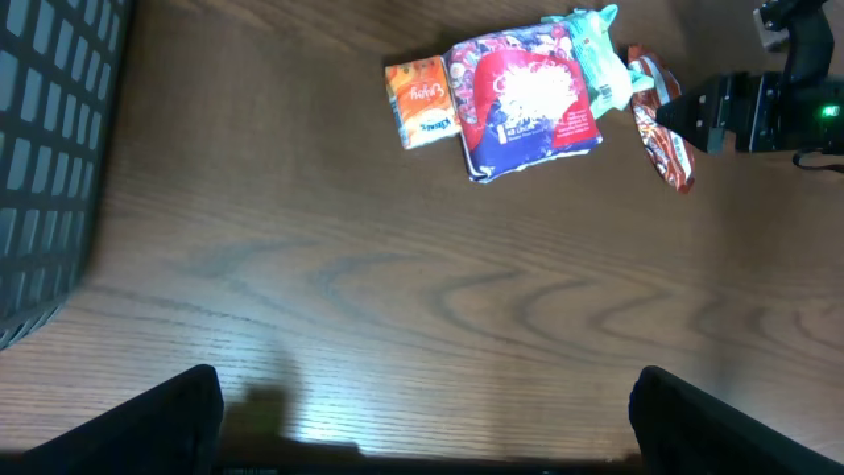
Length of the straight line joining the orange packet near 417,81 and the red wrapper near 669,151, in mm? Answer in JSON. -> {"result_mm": 302}
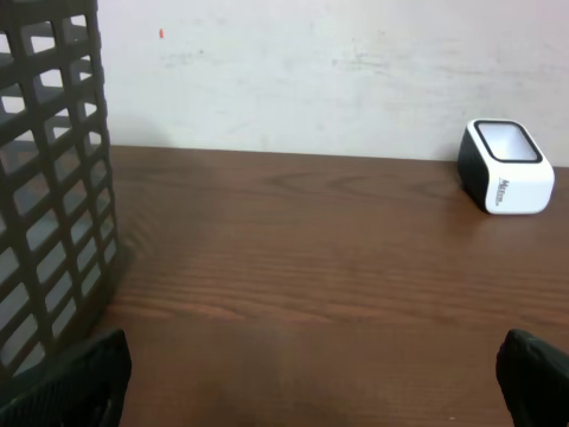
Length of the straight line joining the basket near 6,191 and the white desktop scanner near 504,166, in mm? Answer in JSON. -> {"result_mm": 476}
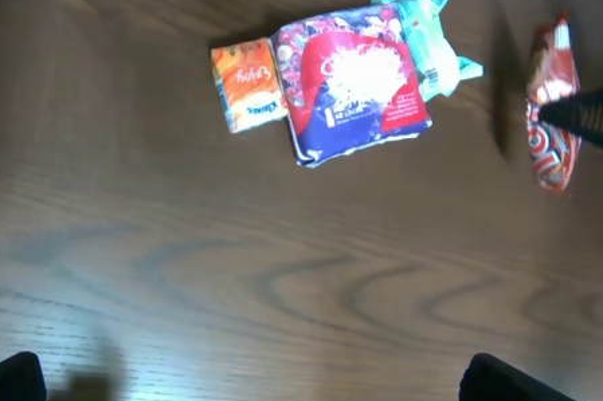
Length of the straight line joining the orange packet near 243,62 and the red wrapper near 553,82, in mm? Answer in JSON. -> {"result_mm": 299}
